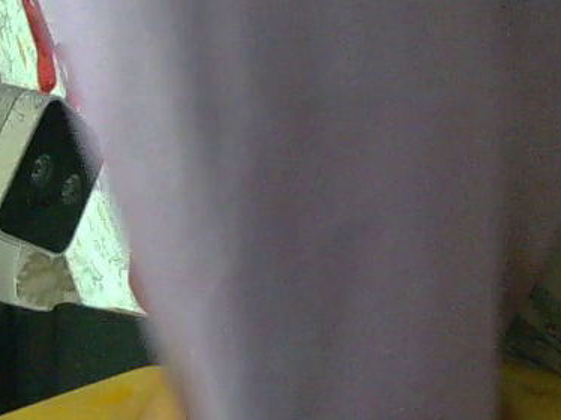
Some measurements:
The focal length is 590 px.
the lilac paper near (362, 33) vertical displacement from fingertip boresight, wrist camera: Up 59 mm
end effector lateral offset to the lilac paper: Right 3 mm
